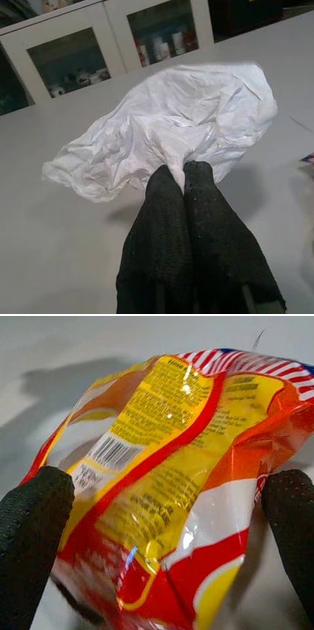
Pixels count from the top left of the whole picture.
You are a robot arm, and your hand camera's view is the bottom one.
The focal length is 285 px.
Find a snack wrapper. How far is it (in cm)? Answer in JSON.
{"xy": [170, 475], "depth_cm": 9.4}
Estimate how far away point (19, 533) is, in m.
0.064
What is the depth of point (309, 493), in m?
0.078
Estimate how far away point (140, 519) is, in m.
0.087
